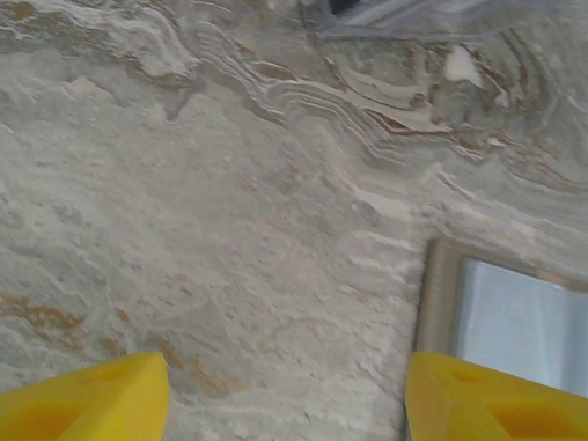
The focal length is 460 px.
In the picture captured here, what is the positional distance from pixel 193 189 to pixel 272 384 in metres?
0.069

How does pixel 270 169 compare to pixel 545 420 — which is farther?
pixel 270 169

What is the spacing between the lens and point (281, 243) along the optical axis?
6.17 inches

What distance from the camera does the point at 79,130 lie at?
131 mm

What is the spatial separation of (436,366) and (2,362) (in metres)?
0.109

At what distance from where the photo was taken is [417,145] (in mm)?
188

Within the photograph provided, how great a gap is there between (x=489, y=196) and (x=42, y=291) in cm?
17.8

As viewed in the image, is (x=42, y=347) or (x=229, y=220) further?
(x=229, y=220)

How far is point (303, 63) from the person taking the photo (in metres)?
0.167

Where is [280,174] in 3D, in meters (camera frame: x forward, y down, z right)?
(0.159, -0.016, -0.005)

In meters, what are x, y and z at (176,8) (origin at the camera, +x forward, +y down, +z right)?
(0.147, -0.071, -0.039)

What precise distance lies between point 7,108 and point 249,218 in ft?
0.256

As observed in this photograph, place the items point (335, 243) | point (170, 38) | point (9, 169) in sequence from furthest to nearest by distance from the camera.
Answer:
point (335, 243) → point (170, 38) → point (9, 169)

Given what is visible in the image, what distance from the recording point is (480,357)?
183mm

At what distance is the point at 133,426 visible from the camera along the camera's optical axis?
0.245ft

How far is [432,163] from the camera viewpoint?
0.191m

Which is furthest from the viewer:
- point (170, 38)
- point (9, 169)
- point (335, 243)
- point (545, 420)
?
point (335, 243)

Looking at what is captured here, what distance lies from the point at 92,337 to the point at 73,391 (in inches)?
2.39

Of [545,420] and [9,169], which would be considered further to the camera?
[9,169]

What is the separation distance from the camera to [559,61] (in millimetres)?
237

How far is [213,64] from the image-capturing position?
0.152 m

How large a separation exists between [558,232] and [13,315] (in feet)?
0.752

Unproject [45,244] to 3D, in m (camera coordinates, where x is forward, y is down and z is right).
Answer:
(0.125, 0.007, -0.070)
